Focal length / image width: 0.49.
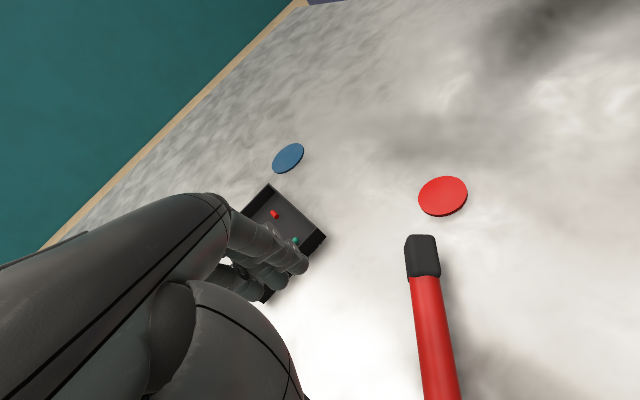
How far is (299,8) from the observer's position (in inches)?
43.69

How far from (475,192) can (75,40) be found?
172.33 inches

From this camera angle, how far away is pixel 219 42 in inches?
160.79

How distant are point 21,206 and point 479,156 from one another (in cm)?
485.3

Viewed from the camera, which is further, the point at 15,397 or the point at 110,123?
the point at 110,123

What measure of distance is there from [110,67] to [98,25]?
1.351 ft

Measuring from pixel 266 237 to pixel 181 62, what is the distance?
175.44 inches

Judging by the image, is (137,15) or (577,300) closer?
(577,300)

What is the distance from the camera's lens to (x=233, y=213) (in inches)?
5.96

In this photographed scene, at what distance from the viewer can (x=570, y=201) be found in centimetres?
29.6

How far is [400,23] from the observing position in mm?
665

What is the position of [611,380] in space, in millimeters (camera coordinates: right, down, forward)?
(196, 121, 218)

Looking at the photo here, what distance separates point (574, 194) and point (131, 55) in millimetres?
4425

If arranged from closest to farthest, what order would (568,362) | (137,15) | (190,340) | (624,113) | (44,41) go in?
1. (190,340)
2. (568,362)
3. (624,113)
4. (44,41)
5. (137,15)

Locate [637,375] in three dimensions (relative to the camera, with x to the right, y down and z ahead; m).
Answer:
(0.209, 0.115, 0.213)

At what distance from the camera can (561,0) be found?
0.45 metres

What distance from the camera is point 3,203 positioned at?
140.61 inches

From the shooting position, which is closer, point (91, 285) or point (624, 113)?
point (91, 285)

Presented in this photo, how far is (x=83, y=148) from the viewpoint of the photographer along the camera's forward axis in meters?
3.76

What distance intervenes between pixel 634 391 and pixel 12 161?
4.82 m

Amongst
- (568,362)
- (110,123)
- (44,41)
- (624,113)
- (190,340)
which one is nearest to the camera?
(190,340)

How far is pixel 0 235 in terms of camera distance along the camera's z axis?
366.8 cm

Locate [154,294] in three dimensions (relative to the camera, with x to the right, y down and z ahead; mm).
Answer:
(-40, 23, 77)
